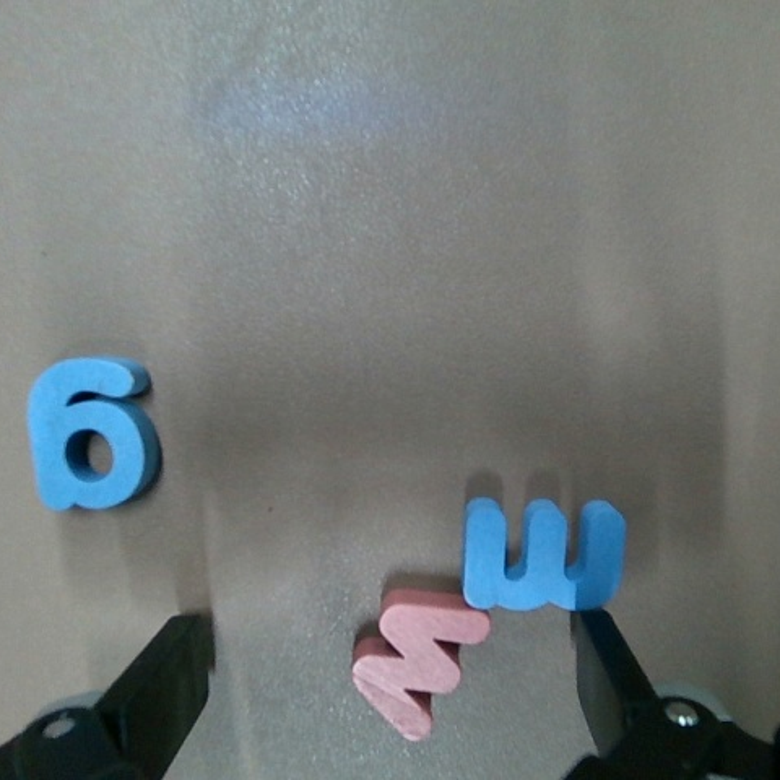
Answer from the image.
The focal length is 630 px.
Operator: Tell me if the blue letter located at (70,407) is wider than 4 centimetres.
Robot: Nope
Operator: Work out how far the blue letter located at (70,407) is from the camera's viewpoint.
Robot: 13.2 centimetres, roughly.
